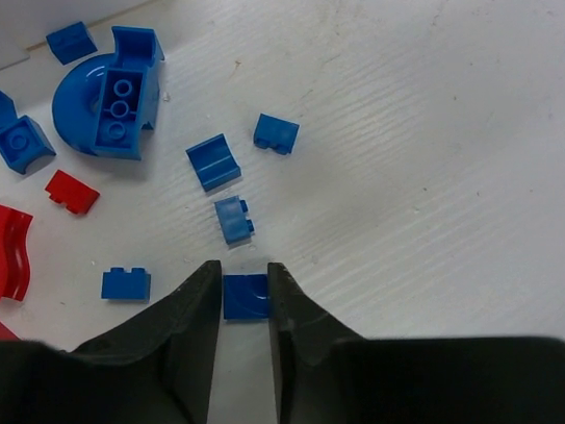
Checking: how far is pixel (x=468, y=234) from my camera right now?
~16.1 cm

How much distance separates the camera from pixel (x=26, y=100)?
~16.3 cm

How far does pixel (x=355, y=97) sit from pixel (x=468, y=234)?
~7.1 cm

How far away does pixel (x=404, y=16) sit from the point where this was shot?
~17.8 cm

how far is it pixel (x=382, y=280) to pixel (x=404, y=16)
~11.3 cm

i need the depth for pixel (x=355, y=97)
~17.0 cm

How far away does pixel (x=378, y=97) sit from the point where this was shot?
~17.0 cm

